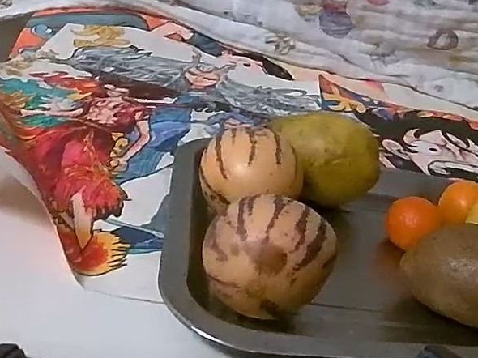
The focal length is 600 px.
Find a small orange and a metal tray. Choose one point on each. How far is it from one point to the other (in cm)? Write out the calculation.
Small orange: pixel (411, 218), depth ~ 31.8 cm
Metal tray: pixel (366, 313), depth ~ 27.0 cm
Gap in the image plane ~ 5.7 cm
Depth gap = 31.8 - 27.0 = 4.8 cm
Straight-line distance = sqrt(gap in the image plane**2 + depth gap**2) = sqrt(5.7**2 + 4.8**2) = 7.5 cm
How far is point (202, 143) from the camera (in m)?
0.378
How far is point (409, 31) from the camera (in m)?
0.623
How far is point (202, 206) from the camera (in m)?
0.317
